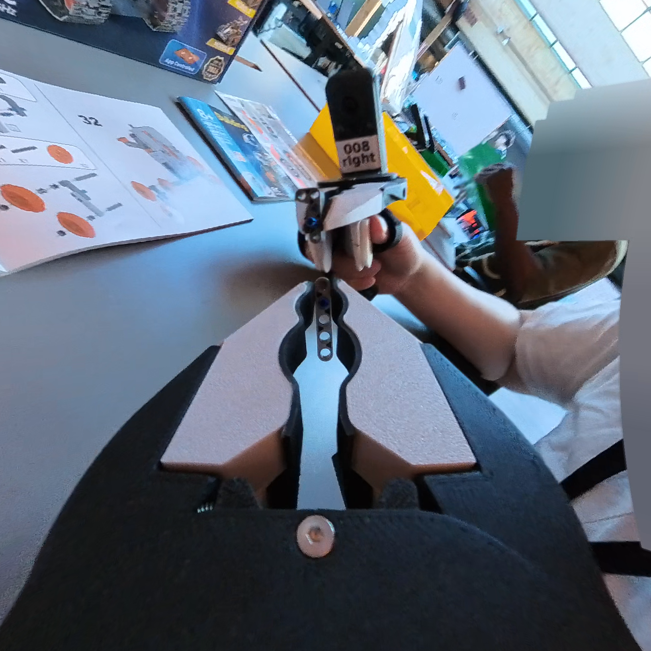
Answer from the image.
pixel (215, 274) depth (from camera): 0.217 metres.
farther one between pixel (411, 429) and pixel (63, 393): Pixel (63, 393).
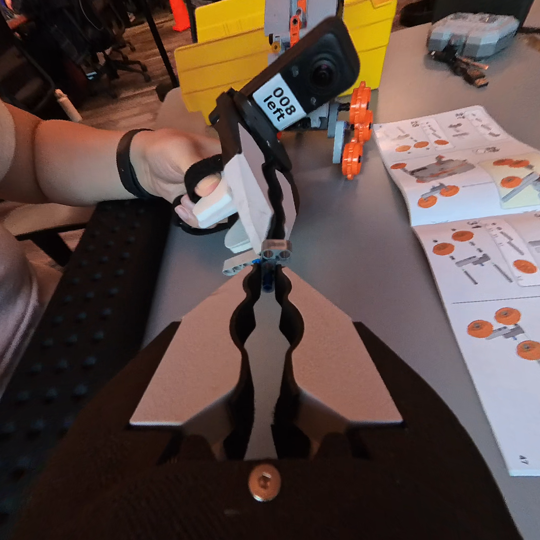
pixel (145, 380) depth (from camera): 0.072 metres.
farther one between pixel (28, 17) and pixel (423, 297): Pixel (28, 17).
